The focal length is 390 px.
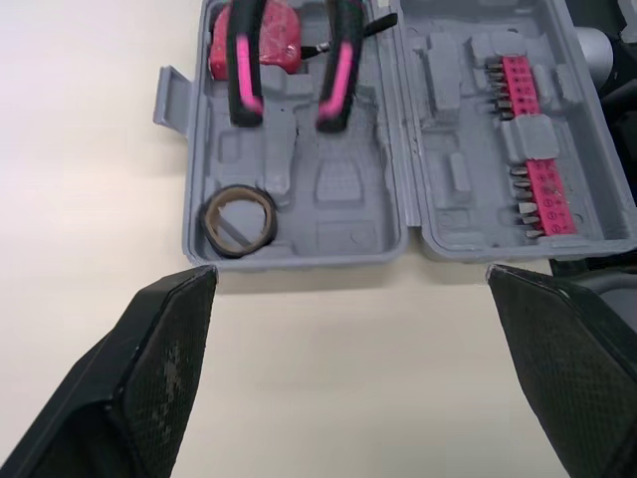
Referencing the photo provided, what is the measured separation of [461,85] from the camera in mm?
251

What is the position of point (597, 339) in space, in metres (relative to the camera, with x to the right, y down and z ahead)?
(0.045, 0.016, 0.063)

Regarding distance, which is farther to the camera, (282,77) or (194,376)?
(282,77)

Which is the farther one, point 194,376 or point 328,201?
point 328,201

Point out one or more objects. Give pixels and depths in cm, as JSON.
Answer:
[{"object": "tape roll", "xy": [239, 218], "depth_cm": 22.2}]

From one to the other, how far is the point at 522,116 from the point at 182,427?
23.8cm

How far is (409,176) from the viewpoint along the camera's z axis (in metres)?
0.22

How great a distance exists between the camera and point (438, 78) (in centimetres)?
24.5

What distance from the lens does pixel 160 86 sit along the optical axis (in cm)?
21.9

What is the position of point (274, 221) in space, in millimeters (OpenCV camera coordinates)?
(-25, -10, 218)

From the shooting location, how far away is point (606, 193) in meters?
0.22

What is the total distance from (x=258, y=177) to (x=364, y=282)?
0.283 feet

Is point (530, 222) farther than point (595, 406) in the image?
Yes

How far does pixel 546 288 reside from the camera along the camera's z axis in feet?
0.25

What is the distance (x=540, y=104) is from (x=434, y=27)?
3.53 inches

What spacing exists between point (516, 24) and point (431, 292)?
19.8 cm

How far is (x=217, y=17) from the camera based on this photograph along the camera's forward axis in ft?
0.87

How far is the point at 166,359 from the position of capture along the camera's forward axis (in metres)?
0.07
